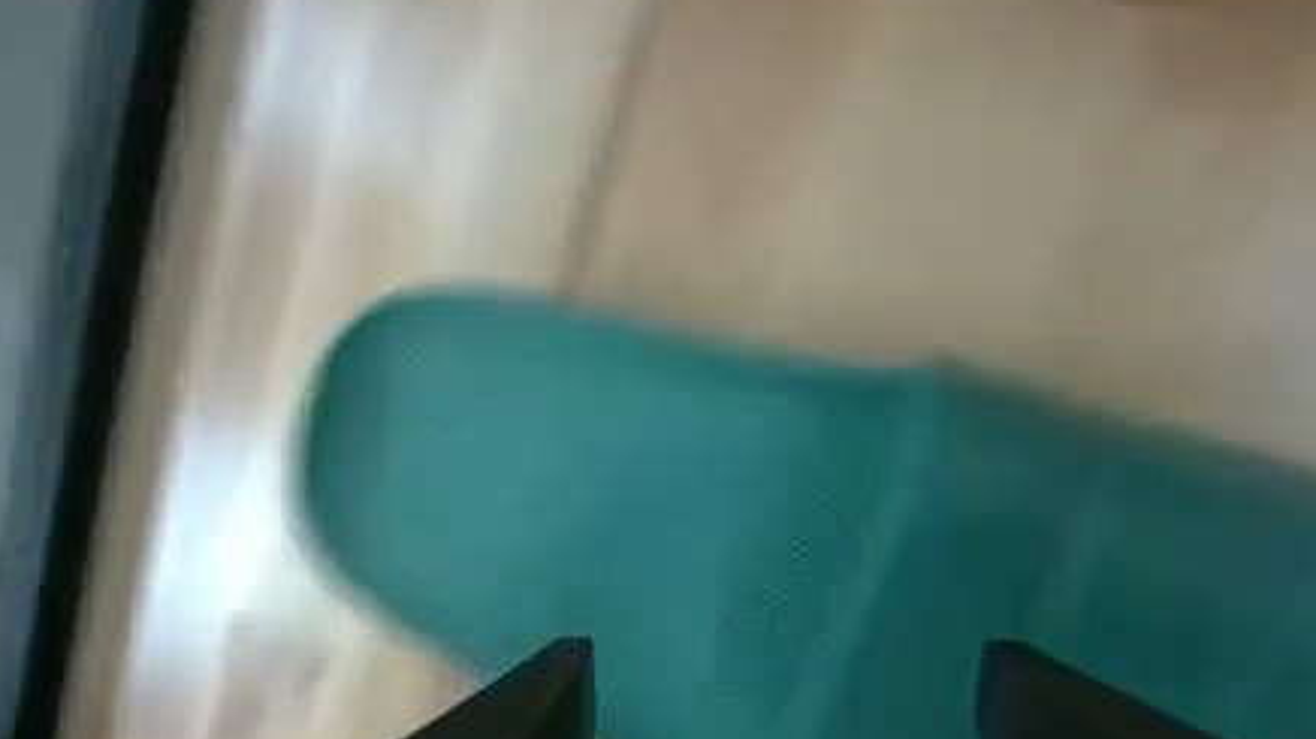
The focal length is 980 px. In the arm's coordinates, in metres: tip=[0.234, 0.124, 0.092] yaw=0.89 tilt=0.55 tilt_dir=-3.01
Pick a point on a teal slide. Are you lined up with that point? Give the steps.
Teal slide: at (897, 637)
Spot straight below the gripper: (871, 647)
Error right in the picture ≈ 0.004 m
Error up in the picture ≈ 0.002 m
Picture right, in the arm's axes = (cos(yaw), sin(yaw)) = (cos(0.89), sin(0.89)) = (0.629, 0.777)
Picture up, in the arm's axes = (-sin(yaw), cos(yaw)) = (-0.777, 0.629)
Move = error right × picture right + error up × picture up = 0.004 × (0.629, 0.777) + 0.002 × (-0.777, 0.629) = (0.001, 0.004) m
New position = tip + move = (0.234, 0.124) + (0.001, 0.004) = (0.235, 0.128) m
Distance to move = √(0.001² + 0.004²) = 0.004 m
Lined up (within 0.02 m)? 0.004 < 0.02, so yes
